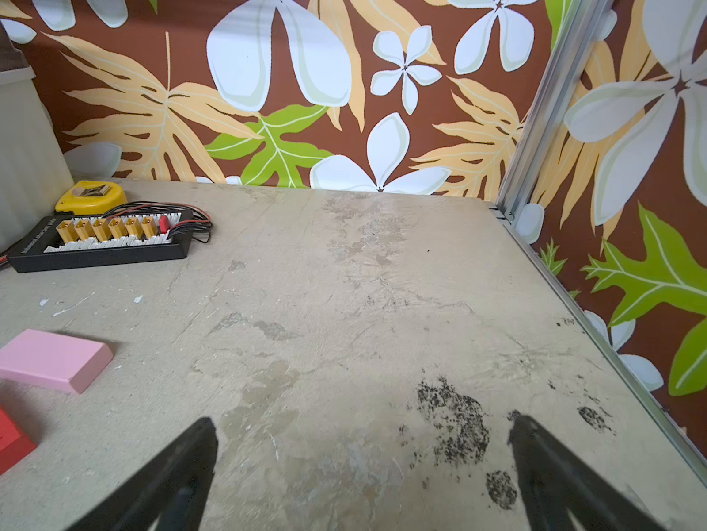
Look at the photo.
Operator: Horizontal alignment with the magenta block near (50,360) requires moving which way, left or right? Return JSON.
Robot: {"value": "left"}
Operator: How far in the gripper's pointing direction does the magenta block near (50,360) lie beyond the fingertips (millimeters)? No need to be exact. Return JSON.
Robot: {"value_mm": 89}
